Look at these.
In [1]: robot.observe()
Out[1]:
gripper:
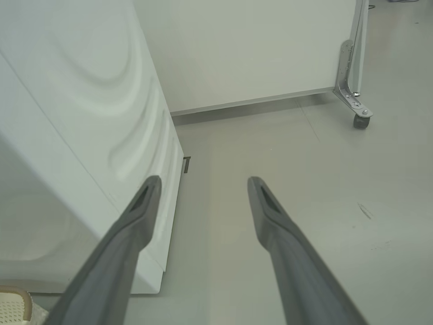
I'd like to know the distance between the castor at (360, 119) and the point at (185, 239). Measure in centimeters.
61.9
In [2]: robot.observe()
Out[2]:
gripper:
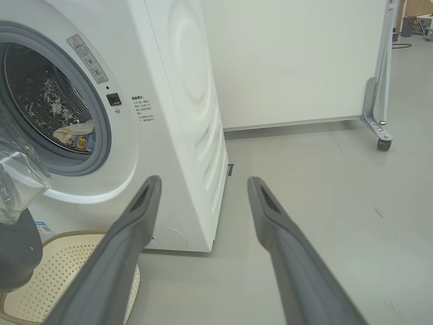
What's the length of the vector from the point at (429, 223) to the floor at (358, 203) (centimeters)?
15.5
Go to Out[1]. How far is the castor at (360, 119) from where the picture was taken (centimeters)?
70.1
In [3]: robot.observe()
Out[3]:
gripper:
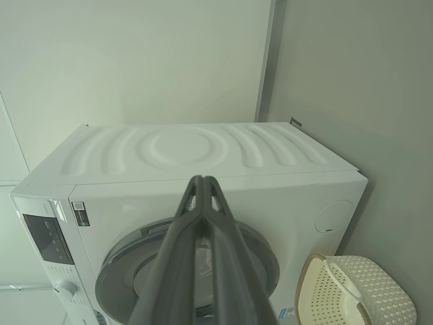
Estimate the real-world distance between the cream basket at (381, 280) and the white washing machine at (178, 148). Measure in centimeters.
55.1
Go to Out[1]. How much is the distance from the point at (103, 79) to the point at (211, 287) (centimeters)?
41.6
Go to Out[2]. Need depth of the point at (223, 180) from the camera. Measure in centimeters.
78.4
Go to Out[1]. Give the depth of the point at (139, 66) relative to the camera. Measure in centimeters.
44.0
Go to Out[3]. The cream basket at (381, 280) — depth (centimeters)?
50.2
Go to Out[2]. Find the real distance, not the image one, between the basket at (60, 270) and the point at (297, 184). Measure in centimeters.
75.4
